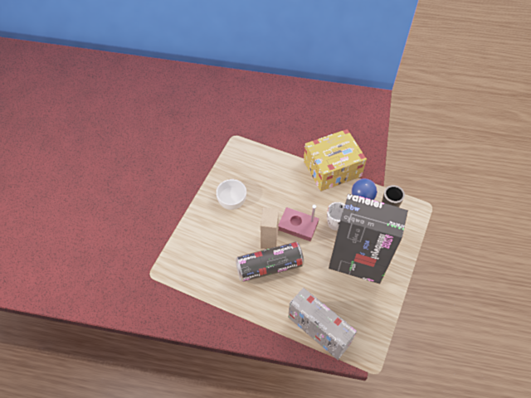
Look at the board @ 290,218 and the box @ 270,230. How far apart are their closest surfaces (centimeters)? 0.6 centimeters
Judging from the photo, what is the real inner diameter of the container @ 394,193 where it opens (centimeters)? 3.8 centimeters
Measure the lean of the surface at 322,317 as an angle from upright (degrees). 90°
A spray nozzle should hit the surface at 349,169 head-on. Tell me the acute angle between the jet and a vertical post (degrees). 89°
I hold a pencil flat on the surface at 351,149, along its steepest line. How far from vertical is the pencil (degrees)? 90°
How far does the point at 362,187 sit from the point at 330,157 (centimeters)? 9.9 centimeters
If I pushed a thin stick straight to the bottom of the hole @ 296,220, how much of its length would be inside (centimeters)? 1.4 centimeters
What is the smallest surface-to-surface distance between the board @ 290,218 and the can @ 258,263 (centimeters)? 2.9 centimeters
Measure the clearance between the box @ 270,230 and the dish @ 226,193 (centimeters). 7.6 centimeters
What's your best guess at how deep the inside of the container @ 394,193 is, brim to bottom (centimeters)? 4.9 centimeters
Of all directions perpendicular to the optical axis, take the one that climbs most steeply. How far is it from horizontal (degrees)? 32°
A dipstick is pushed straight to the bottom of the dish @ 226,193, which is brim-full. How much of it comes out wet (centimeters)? 2.5 centimeters
